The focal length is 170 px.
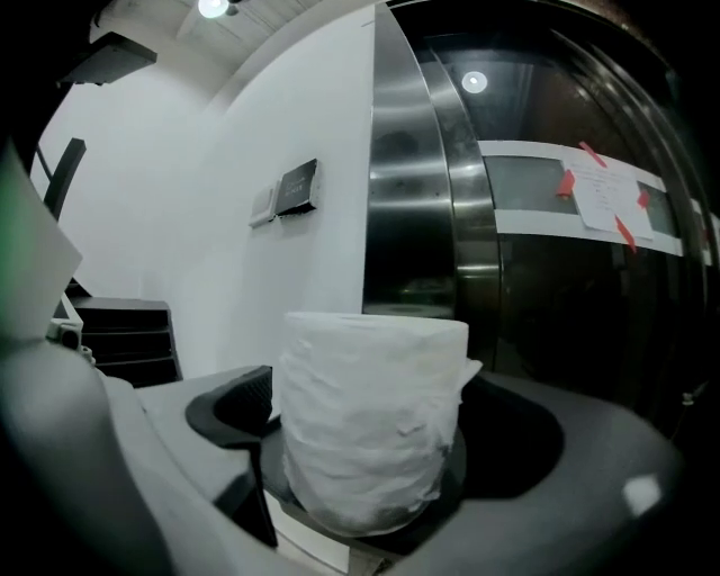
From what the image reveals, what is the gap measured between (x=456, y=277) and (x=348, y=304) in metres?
0.124

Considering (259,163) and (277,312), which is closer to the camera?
(277,312)

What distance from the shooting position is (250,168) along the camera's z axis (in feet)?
1.213

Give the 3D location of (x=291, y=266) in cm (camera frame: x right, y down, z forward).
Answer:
(-10.8, -3.2, 25.4)

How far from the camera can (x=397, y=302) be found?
0.132 meters

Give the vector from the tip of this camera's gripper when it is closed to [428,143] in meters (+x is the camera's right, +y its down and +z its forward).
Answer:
(0.070, -0.189, 0.020)

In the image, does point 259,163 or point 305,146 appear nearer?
point 305,146

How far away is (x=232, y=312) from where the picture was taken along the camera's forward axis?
1.086 ft

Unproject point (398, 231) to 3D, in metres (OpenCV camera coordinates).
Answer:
(0.031, -0.046, 0.135)

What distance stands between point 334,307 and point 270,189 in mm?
276

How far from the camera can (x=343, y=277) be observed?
20.9cm

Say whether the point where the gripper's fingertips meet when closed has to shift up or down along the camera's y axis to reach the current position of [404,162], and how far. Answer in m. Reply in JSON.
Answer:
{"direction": "up", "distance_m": 0.169}

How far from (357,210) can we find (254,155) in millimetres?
447

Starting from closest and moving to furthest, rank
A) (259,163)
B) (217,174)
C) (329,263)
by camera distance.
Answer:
(329,263) < (259,163) < (217,174)

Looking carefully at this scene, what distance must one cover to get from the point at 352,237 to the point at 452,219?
12.2 cm

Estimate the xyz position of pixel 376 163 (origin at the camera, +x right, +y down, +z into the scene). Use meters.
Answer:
(0.015, -0.123, 0.148)

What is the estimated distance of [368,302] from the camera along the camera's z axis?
0.143 m

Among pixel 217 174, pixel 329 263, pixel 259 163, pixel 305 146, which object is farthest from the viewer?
pixel 217 174

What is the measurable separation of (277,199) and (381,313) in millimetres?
282

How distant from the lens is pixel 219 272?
37.6 centimetres

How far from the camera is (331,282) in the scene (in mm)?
217

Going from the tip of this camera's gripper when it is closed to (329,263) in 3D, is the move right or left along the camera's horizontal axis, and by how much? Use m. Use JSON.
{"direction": "left", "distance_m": 0.036}

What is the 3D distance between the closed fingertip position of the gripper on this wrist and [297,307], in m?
0.162

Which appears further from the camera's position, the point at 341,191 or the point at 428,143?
the point at 341,191

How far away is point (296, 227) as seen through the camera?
0.845 ft

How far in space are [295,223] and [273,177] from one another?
6.39 inches

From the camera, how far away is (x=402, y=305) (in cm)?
13.0
